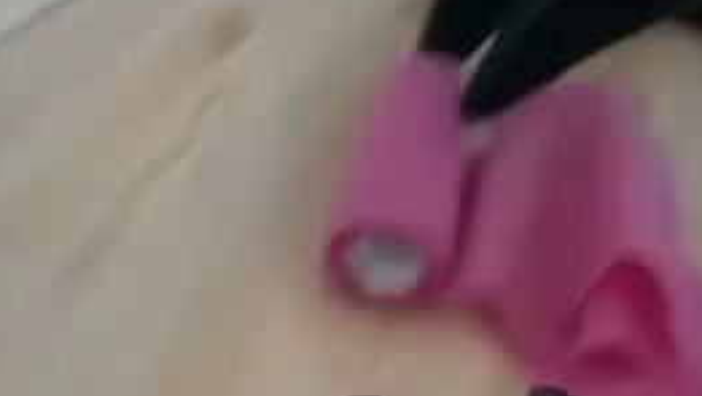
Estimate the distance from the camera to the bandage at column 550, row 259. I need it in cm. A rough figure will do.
29 cm

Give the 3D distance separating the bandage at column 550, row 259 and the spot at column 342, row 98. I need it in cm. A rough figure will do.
12 cm

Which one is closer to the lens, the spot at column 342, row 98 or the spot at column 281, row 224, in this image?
the spot at column 281, row 224

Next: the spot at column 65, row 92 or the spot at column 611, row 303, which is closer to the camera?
the spot at column 611, row 303

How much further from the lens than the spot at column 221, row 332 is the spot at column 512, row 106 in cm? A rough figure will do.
5 cm

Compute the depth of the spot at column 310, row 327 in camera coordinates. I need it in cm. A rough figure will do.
26 cm

